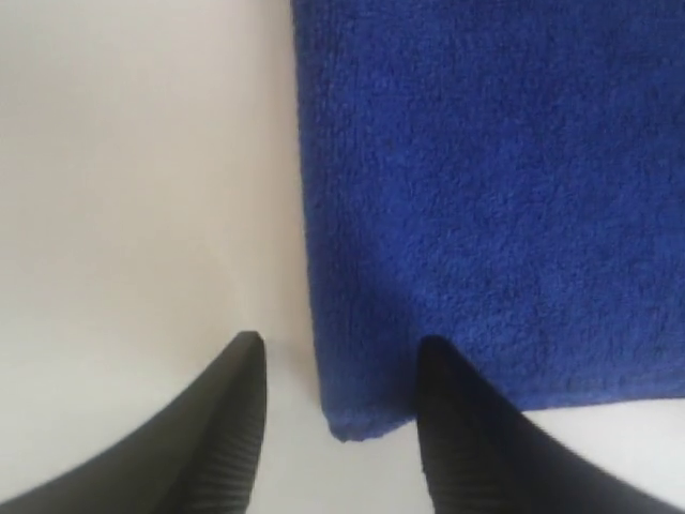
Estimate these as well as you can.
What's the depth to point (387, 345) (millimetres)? 123 mm
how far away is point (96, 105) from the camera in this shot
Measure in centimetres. 11.5 cm
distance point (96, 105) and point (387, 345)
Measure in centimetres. 8.4 cm
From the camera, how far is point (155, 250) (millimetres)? 120 mm
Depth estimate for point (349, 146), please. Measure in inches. 4.6 in
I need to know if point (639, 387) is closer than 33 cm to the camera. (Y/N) Y
